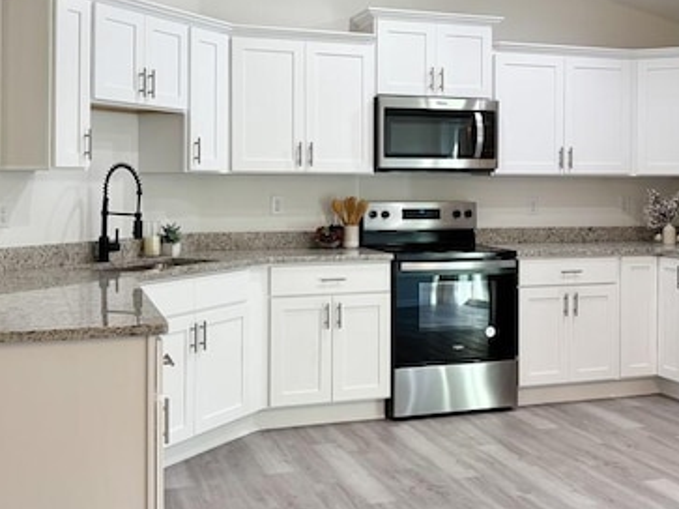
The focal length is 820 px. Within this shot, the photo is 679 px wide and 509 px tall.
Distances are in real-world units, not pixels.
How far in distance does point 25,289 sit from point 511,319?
2.87m

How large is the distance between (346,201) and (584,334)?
172cm

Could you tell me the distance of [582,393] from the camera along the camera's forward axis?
17.3 ft

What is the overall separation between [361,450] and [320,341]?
667 millimetres

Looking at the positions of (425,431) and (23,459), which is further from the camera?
(425,431)

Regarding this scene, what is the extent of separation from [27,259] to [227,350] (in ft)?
3.46

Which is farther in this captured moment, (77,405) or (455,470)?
(455,470)

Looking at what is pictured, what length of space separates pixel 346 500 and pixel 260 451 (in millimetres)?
843

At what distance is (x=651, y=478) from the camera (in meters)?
3.79

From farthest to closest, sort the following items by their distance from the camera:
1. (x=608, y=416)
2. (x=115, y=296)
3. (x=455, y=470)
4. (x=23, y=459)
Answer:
(x=608, y=416) > (x=455, y=470) > (x=115, y=296) > (x=23, y=459)

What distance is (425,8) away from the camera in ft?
17.6

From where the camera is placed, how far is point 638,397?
17.4ft

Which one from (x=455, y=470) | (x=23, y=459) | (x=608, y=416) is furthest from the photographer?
(x=608, y=416)

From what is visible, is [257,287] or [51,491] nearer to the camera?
[51,491]

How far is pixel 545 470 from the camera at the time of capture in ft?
12.9

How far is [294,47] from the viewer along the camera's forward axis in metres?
4.78

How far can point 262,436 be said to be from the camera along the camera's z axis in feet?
15.1

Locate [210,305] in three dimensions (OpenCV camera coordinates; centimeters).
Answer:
(-63, 25, 417)

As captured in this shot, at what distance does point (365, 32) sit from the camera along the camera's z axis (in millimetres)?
5030

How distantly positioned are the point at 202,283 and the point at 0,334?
1.86 m

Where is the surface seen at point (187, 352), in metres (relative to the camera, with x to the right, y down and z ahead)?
(-0.72, 0.46, 4.06)

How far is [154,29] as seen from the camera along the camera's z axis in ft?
13.4

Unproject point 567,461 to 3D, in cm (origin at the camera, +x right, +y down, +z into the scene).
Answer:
(113, 102, 406)
